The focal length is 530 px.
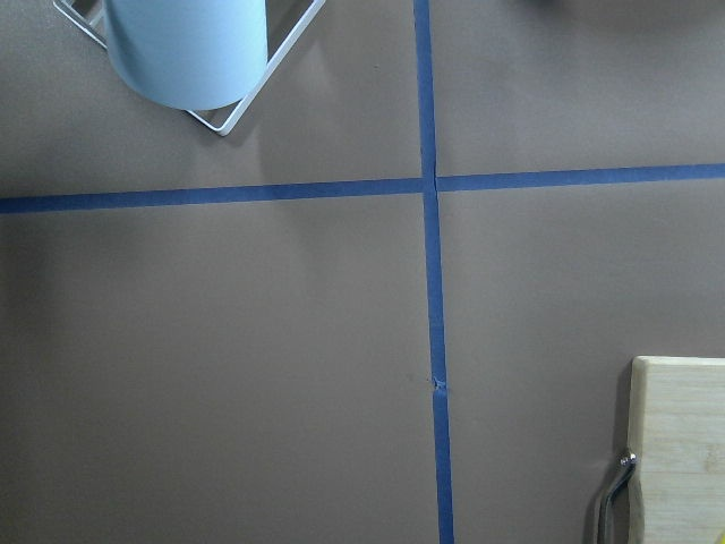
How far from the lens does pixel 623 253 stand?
1.160 feet

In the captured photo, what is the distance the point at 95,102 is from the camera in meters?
0.340

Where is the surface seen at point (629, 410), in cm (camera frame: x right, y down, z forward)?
(18.0, 9.2, 35.7)

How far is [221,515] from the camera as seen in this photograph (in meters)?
0.351

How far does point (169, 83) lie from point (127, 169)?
0.127 m

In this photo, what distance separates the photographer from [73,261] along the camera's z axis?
34.3 cm

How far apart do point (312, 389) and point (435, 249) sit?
0.124 metres

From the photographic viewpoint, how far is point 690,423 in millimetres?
345

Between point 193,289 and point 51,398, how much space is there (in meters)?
0.118

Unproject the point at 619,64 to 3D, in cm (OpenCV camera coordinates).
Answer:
(17.0, -14.0, 34.9)

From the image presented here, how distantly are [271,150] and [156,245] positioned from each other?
97 millimetres

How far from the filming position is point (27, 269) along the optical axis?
0.342 m

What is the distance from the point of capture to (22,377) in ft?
1.129

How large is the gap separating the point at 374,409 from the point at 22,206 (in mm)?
265

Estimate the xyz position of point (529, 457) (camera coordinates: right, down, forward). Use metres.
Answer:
(0.113, 0.123, 0.356)

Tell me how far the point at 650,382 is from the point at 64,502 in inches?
15.57

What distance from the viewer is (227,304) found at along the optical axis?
1.137 feet

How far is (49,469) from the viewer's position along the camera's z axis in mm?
347
